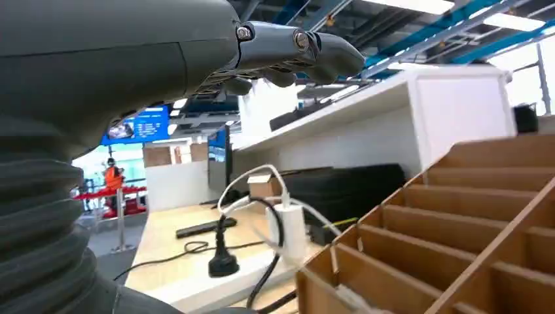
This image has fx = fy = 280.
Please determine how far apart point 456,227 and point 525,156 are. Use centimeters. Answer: 7.9 centimeters
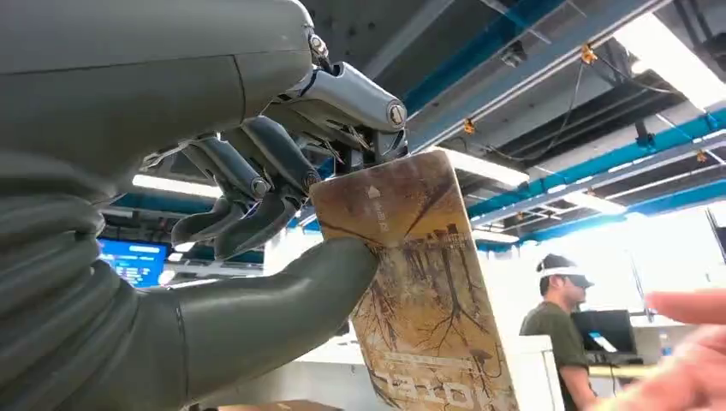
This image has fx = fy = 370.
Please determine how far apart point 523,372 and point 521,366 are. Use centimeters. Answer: 0.7 centimeters
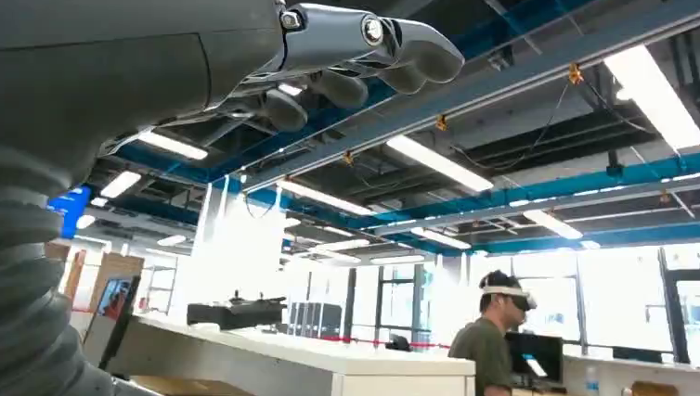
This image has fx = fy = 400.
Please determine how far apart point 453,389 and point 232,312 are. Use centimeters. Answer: 43.6 centimeters
